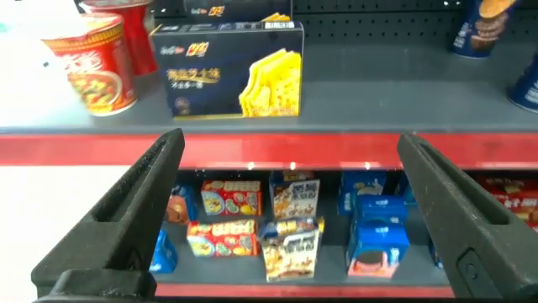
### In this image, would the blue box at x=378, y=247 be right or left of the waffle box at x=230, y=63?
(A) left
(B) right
(B) right

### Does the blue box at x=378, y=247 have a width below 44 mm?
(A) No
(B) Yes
(A) No

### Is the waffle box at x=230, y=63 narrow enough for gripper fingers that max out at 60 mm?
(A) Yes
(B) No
(B) No

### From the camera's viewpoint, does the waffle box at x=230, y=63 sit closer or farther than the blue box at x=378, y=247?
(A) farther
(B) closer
(B) closer

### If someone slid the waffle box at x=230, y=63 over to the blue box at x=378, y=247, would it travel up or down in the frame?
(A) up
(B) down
(B) down

